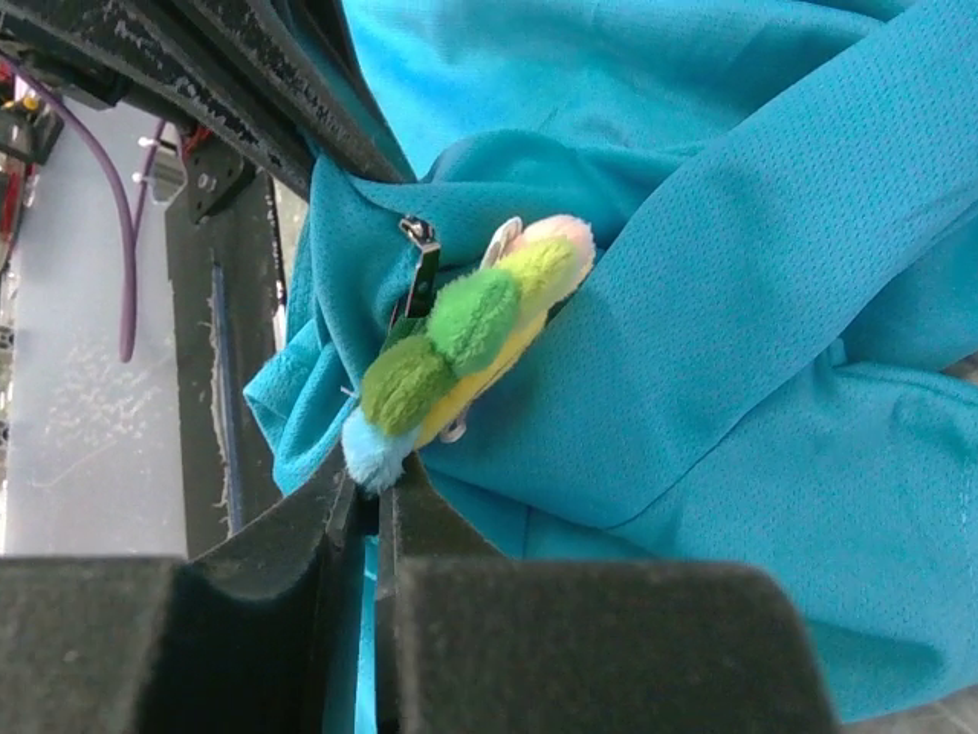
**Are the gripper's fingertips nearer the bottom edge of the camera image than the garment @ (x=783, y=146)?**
yes

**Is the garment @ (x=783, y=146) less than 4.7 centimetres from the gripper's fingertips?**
no

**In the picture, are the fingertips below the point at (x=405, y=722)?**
no

